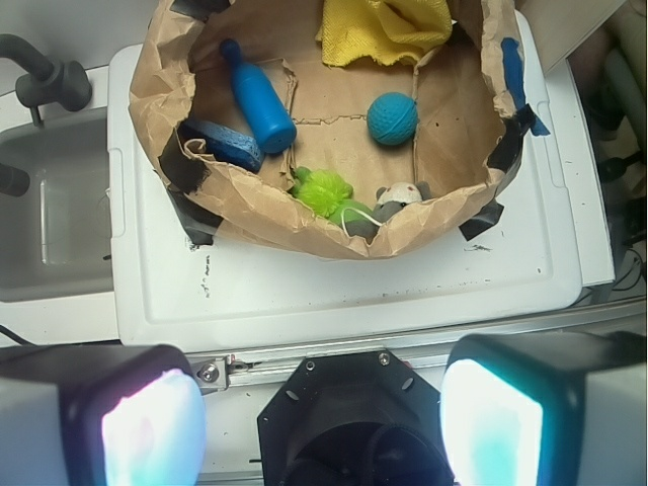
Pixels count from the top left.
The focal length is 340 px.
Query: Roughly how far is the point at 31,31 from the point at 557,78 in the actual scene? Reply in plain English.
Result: The real-world distance between the point at 31,31 and the point at 557,78 is approximately 50.9 cm.
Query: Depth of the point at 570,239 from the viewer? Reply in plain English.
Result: The point at 570,239 is at a depth of 28.4 cm.
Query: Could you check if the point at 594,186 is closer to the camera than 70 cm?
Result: yep
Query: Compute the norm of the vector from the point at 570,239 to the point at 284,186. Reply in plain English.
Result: The point at 284,186 lies at a distance from the point at 570,239 of about 25.9 cm.
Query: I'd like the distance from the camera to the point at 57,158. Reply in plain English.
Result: The z-distance from the camera to the point at 57,158 is 37.5 cm.
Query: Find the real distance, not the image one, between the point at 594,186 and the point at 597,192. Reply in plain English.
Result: A straight line from the point at 594,186 to the point at 597,192 would be 0.6 cm long.
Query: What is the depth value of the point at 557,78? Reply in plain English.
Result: From the lens, the point at 557,78 is about 30.1 cm away.
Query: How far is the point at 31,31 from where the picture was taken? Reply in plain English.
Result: The point at 31,31 has a depth from the camera of 27.9 cm.
